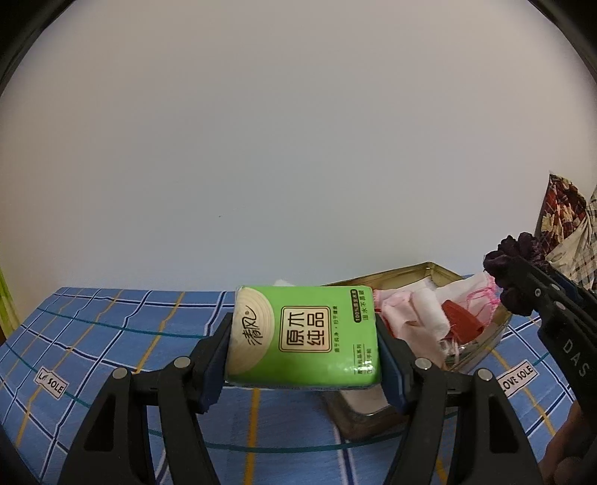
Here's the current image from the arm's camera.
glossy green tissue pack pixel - (304, 336)
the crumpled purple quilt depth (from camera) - Not in this picture.
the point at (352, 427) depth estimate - 14.1 cm.
